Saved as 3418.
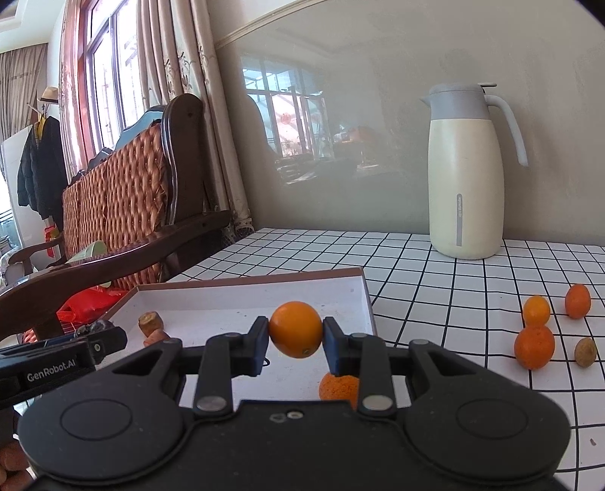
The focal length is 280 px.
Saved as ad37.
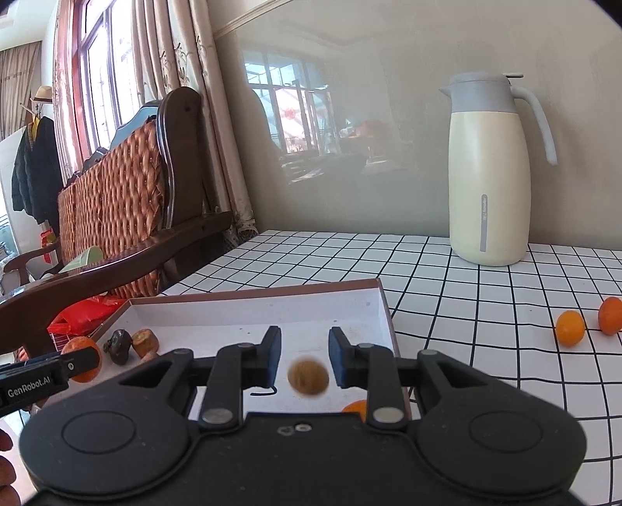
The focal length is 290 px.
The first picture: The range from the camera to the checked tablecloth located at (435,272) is 366 mm.
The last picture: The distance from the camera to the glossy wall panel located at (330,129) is 535 mm.
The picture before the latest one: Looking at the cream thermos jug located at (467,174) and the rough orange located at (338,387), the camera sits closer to the rough orange.
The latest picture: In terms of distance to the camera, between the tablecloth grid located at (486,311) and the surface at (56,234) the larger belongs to the surface at (56,234).
